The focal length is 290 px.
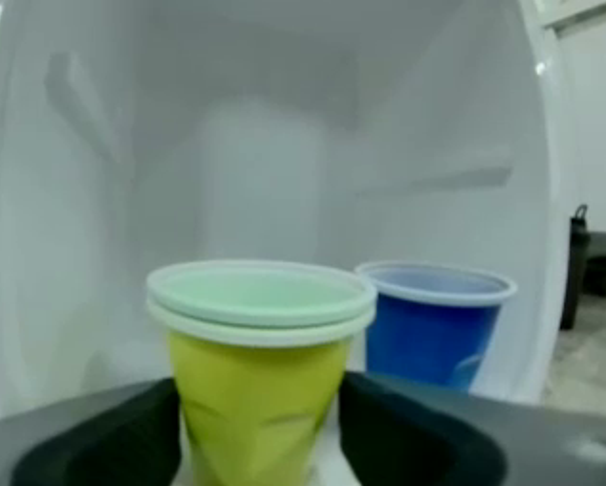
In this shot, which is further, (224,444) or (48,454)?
(224,444)

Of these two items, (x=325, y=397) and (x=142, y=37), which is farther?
(x=142, y=37)

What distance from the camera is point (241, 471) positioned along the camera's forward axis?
73mm

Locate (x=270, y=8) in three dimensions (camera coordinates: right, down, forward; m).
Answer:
(-0.020, -0.194, 0.198)

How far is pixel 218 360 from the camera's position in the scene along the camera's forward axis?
0.061m

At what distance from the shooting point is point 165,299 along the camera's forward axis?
0.063 meters

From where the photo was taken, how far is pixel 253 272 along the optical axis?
103 millimetres

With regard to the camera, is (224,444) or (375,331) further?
(375,331)

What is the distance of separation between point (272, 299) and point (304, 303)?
0.037 ft

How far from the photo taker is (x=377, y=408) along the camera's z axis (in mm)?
71

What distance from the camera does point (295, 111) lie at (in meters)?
0.231

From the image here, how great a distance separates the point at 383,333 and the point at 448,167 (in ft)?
0.441

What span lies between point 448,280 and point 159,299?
143 millimetres

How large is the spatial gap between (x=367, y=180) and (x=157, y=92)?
186mm

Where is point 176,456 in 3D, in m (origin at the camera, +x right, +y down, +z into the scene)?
(-0.038, 0.070, 0.075)

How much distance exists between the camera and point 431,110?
7.98 inches

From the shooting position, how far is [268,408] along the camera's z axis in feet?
0.216

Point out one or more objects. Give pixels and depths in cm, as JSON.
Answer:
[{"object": "blue cup", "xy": [431, 322], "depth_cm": 11.0}, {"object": "yellow-green cup", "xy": [259, 383], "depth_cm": 6.3}]
